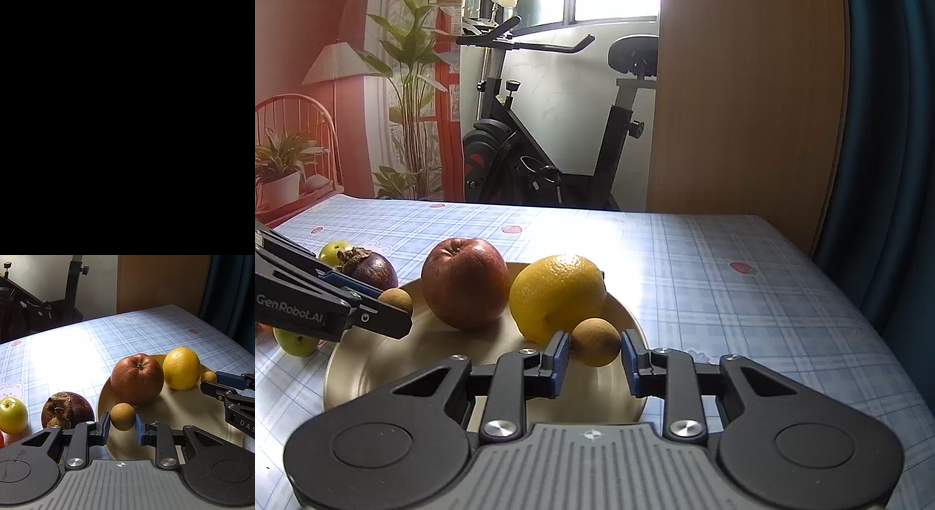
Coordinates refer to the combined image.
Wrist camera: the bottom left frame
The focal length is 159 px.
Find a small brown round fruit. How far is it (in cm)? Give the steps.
Location: (122, 416)
Endpoints: (123, 403), (123, 431)
Span in pixels = 431 − 403 = 28 px
True span ≈ 2.7 cm
Depth = focal length × true span / span in pixels = 159 × 2.7 / 28 = 15.3 cm
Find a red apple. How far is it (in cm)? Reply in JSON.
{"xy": [137, 379], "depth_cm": 16.7}
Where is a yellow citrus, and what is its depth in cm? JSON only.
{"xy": [181, 368], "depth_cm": 18.9}
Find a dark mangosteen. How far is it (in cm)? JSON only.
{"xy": [68, 410], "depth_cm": 13.5}
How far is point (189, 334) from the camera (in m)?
0.354
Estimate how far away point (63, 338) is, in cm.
32.2
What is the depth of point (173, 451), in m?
0.069
